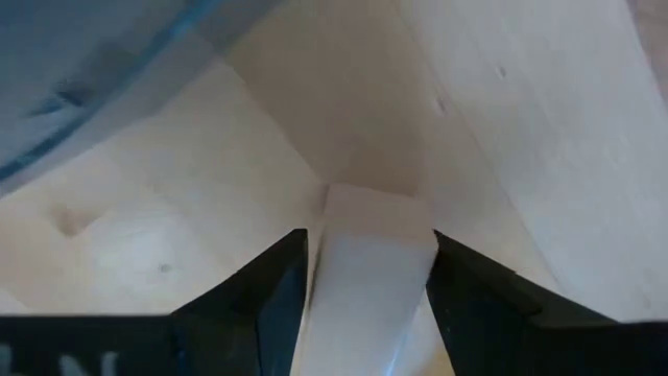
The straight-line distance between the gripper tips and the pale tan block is 2cm.
